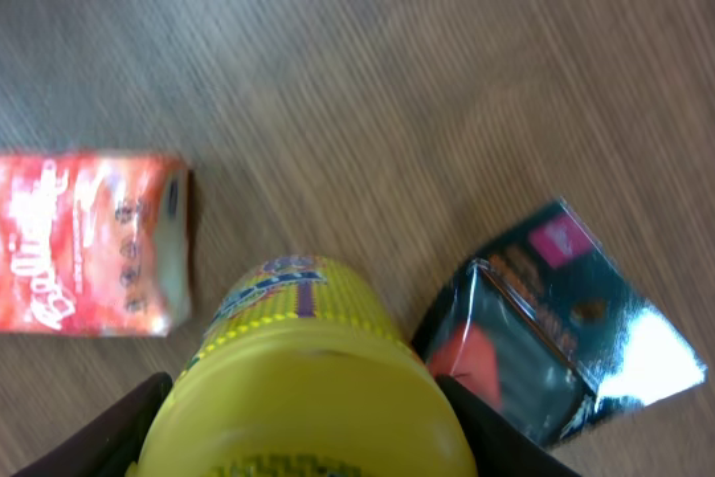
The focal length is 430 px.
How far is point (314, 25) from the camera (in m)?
0.137
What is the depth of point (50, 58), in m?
0.137
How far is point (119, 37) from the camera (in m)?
0.137
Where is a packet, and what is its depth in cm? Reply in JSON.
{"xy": [48, 243], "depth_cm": 11.1}
